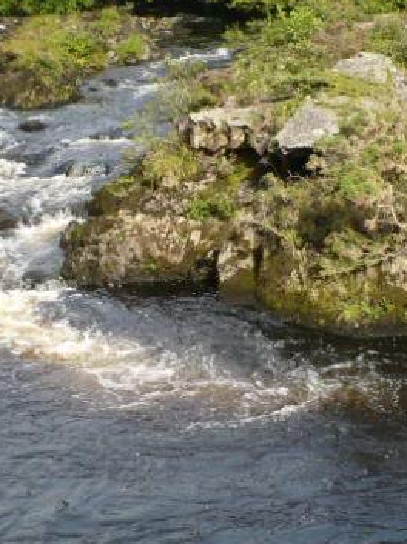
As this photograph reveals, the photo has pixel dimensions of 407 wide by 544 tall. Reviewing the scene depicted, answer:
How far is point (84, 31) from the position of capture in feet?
108

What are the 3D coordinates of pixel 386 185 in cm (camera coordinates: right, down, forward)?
(253, -120, 1486)

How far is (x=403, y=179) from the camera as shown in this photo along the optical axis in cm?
1520

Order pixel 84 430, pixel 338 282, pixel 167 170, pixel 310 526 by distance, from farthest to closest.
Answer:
1. pixel 167 170
2. pixel 338 282
3. pixel 84 430
4. pixel 310 526

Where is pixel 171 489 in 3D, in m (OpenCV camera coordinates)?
(-0.33, 2.22, 11.30)

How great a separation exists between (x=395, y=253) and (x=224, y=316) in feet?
8.54

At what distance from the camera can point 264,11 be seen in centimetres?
3300

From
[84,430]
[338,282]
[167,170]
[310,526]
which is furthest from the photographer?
[167,170]

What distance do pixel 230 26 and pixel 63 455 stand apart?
78.4ft

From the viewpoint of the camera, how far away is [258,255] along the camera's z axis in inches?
641

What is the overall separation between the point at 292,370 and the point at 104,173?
27.7ft

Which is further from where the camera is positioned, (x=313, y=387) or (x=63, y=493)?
(x=313, y=387)

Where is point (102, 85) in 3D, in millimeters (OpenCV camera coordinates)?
(-2738, -5049, 28772)

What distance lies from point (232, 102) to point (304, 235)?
16.4ft

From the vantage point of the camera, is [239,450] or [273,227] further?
[273,227]

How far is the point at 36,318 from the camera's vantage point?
15.7 metres

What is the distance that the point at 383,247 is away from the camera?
14.8 meters

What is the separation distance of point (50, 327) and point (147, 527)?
5270 mm

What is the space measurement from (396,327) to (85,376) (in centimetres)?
425

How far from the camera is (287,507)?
10.9 meters

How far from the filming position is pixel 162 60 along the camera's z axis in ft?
103

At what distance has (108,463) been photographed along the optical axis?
38.8 feet
